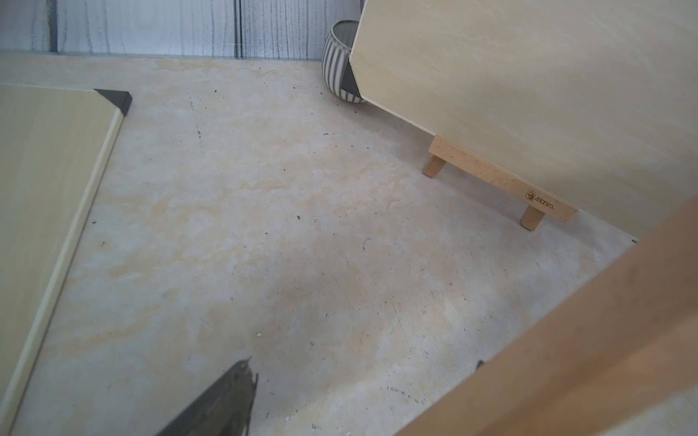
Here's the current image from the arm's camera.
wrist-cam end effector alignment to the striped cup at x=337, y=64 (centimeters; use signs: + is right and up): [-3, +13]
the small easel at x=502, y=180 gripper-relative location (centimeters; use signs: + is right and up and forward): [+18, +0, +23]
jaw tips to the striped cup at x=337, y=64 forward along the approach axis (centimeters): 33
